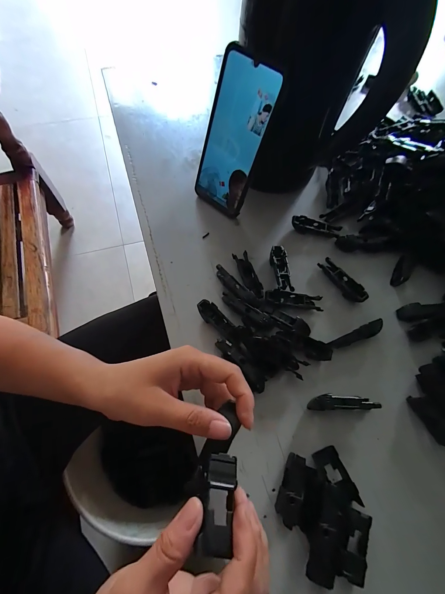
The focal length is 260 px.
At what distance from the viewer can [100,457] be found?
44.1cm

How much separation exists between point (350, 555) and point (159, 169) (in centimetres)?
52.0

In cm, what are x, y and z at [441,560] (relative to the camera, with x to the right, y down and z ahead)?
(20.2, 24.3, 23.5)

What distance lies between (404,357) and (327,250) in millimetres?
166

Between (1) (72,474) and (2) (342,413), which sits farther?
(1) (72,474)

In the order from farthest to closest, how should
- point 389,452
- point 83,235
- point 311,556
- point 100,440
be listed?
point 83,235 > point 100,440 > point 389,452 > point 311,556

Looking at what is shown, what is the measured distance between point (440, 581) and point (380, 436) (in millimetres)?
119

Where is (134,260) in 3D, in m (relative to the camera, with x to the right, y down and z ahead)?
(-0.361, -0.149, 1.047)

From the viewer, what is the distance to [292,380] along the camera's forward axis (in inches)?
11.49

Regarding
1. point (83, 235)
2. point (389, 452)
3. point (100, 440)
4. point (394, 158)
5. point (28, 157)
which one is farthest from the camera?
point (83, 235)

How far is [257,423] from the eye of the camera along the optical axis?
0.274 meters

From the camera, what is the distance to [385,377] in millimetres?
303

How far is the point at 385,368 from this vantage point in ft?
1.005

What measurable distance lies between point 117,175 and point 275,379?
1.207m

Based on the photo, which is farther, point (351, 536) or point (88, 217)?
point (88, 217)

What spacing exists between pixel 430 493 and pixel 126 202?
1.159 meters

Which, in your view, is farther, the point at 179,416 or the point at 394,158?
the point at 394,158

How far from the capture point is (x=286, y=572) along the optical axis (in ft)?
0.732

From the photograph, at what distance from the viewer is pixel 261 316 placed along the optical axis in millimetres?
304

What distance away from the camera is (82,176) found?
1164mm

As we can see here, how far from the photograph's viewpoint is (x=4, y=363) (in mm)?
222

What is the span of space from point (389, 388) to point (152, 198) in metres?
0.401

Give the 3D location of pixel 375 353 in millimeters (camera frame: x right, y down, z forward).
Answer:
(182, 67, 310)
